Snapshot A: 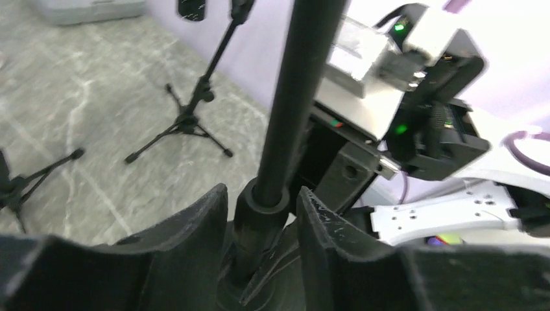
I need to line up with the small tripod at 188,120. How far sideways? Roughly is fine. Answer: 6 inches to the left
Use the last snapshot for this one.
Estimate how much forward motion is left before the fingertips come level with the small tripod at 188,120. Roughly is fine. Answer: 11 inches
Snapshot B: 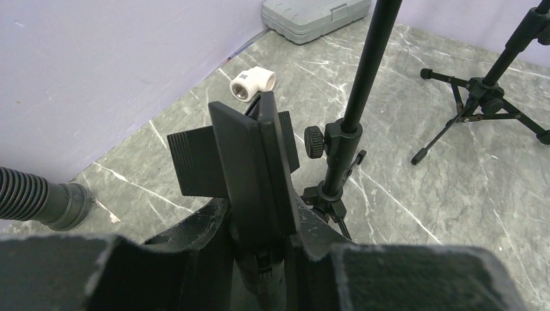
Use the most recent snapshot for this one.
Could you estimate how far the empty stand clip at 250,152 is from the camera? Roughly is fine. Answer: 3 inches
